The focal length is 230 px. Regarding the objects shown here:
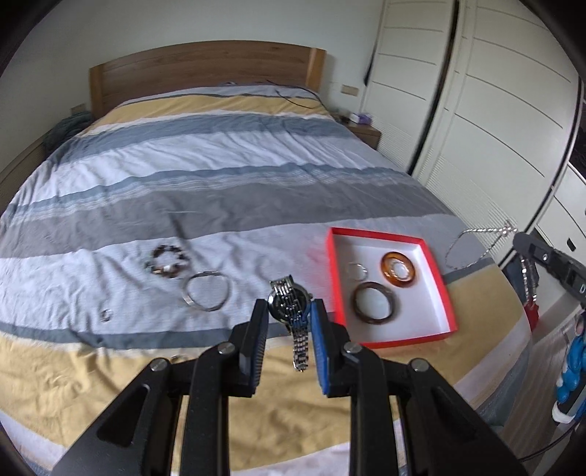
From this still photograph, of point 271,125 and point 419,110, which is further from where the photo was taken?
point 419,110

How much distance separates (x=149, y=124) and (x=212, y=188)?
2.586 feet

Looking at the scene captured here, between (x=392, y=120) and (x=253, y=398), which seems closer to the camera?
(x=253, y=398)

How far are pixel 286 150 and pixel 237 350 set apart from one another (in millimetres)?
706

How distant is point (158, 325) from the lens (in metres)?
0.251

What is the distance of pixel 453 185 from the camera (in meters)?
1.072

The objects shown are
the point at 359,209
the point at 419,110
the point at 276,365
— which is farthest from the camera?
the point at 419,110

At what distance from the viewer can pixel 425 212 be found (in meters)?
0.541

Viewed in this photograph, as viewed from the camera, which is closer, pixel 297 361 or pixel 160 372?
pixel 160 372

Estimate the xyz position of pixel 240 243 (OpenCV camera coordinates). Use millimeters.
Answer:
(-84, -6, 377)

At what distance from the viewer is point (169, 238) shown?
0.356 meters

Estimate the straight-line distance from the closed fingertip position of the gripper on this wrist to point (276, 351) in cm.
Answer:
16.2

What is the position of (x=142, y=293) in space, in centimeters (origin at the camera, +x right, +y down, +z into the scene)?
(-21.9, 6.9, 27.7)

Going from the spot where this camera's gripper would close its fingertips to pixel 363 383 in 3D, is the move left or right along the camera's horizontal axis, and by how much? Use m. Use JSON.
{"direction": "right", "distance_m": 0.022}

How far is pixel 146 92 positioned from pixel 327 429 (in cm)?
191.9

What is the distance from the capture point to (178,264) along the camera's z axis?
328 mm

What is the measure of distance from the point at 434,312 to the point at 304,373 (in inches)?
10.11

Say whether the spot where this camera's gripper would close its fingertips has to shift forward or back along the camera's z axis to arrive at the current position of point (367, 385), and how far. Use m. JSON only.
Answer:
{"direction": "back", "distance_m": 0.076}

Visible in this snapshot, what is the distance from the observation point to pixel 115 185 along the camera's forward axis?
17.89 inches

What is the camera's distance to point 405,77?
1152mm

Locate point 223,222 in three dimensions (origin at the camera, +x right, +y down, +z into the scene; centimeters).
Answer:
(-12.4, -4.4, 40.6)

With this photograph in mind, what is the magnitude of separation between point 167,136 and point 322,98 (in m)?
1.438

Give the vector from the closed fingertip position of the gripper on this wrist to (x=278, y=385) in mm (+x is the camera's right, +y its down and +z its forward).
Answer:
(-13, 130, 100)

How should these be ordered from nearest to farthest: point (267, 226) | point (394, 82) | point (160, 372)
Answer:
point (160, 372)
point (267, 226)
point (394, 82)

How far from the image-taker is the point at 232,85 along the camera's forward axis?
1203 millimetres

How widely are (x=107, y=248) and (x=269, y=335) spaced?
13.21 inches

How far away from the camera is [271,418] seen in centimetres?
19.7
